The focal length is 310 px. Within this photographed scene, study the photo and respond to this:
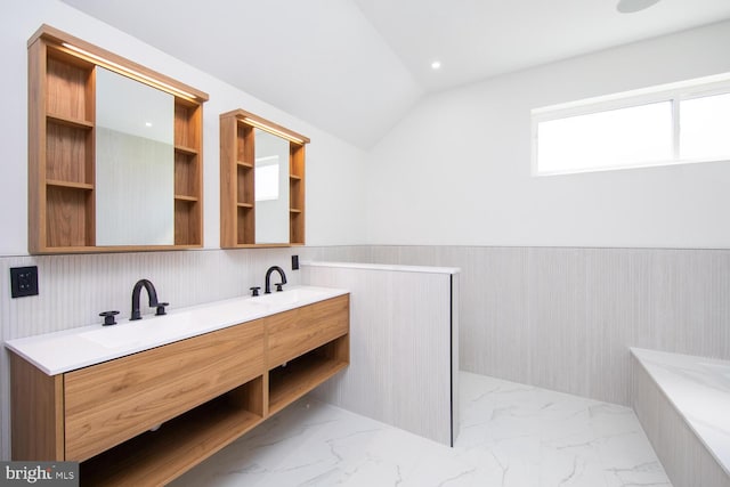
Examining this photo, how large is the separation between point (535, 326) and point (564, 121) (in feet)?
5.79

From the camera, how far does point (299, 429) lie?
1983 mm

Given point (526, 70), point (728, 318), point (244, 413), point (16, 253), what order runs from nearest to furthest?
1. point (16, 253)
2. point (244, 413)
3. point (728, 318)
4. point (526, 70)

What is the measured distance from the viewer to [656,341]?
7.16 ft

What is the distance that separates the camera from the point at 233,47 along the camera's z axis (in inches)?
70.1

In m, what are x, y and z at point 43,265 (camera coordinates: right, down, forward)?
(-1.26, 0.09, 1.21)

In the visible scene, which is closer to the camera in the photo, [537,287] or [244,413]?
[244,413]

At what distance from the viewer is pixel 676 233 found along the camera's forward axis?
2.14 m

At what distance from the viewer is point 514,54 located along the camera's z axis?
2428 millimetres

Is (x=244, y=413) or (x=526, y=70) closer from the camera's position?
(x=244, y=413)

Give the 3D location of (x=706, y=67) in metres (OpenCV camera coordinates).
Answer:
(2.31, -1.19, 2.09)

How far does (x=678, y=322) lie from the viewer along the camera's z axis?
212 cm

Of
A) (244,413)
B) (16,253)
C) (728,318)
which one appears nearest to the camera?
(16,253)

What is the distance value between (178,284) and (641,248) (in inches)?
121

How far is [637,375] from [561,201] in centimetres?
135

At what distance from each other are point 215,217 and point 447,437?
1930 mm

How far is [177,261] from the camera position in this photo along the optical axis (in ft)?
5.46

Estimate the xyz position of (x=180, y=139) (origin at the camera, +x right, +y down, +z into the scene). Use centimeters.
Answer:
(-101, -57, 169)

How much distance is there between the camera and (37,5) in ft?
3.96

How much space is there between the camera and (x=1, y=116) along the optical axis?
113cm

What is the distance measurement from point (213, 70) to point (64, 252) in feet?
4.14

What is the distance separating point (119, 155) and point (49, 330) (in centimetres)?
77

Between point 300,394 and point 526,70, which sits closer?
point 300,394
